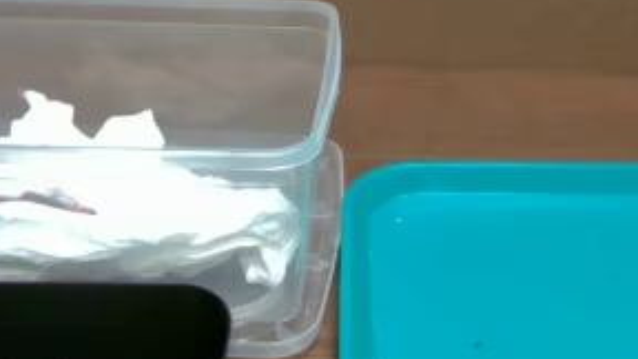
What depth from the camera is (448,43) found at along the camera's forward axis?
589 millimetres

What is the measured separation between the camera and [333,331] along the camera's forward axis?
343mm

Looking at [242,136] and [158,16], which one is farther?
[242,136]

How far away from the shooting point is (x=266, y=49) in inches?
17.19

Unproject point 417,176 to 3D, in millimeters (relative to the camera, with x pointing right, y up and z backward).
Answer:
(59, 2, -427)

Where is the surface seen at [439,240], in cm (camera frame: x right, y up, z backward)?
(6.7, -3.3, -39.4)

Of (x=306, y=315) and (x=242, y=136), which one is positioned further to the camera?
(x=242, y=136)

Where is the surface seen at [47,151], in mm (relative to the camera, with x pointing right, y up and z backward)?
(-105, 11, -289)

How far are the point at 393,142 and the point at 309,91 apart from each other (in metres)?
0.073

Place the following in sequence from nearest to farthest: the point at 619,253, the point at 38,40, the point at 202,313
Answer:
1. the point at 202,313
2. the point at 619,253
3. the point at 38,40

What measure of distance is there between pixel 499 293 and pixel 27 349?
21.9 cm

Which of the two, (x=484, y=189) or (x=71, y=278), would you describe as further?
(x=484, y=189)

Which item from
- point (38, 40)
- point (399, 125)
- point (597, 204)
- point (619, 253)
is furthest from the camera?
point (399, 125)

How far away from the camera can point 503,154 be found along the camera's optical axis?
0.474m

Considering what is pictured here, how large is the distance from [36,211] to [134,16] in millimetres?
163

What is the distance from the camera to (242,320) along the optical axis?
33.7 cm

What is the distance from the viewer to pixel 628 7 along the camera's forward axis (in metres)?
0.562

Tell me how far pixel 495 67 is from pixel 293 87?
0.223 meters

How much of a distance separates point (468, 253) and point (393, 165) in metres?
0.075

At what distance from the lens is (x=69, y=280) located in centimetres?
32.2

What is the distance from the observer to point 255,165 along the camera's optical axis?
278mm

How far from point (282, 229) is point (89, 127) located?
216mm

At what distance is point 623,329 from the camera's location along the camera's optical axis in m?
0.336
